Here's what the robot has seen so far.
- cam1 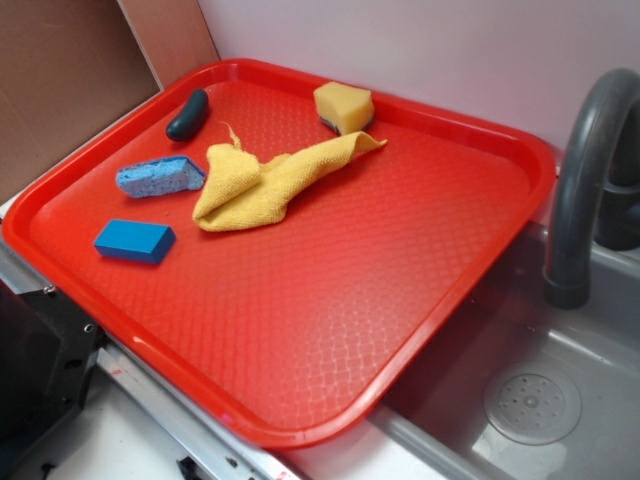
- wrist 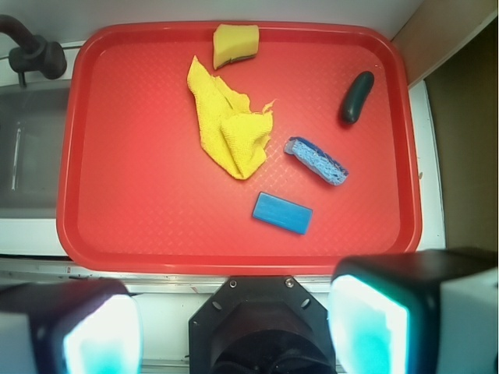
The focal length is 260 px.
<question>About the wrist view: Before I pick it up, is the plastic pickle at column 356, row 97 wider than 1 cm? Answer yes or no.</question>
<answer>yes</answer>
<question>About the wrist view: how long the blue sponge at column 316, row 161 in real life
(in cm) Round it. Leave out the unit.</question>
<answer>7</answer>
